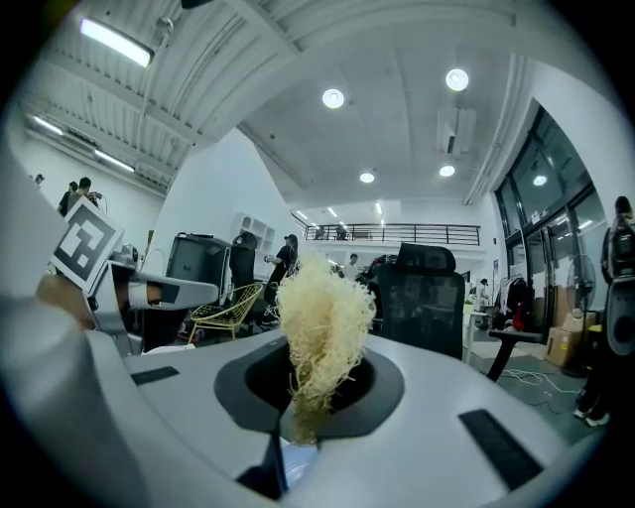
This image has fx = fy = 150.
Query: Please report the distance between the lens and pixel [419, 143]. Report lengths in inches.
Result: 141.7 in, roughly.
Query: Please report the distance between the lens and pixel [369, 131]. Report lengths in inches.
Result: 152.9 in, roughly.
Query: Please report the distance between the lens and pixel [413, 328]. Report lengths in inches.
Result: 22.9 in, roughly.
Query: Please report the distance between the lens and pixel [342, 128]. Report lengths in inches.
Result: 158.9 in, roughly.
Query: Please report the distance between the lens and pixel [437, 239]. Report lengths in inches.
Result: 175.4 in, roughly.
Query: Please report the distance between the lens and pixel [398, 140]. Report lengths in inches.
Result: 151.1 in, roughly.
